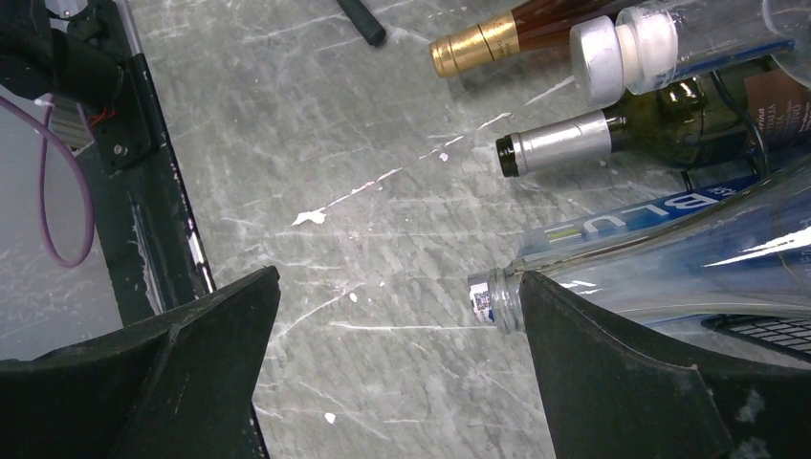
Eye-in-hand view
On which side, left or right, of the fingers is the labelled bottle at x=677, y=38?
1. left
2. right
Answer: 2
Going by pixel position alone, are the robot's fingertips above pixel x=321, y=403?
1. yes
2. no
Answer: 1
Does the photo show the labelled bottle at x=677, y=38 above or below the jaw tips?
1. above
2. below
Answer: 1
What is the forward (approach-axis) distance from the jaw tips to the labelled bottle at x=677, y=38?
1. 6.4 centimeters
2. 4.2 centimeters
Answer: 1
